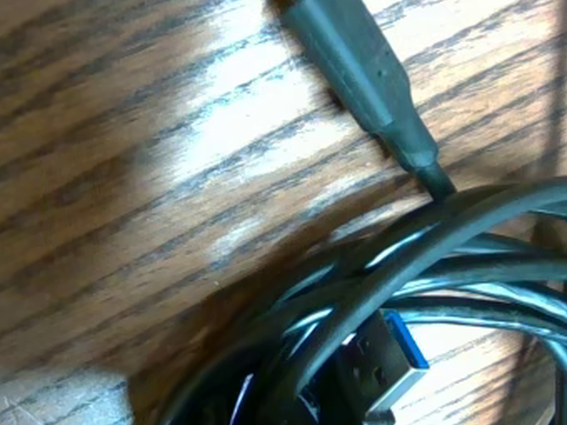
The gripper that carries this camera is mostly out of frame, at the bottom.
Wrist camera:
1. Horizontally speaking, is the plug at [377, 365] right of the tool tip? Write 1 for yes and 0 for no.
1
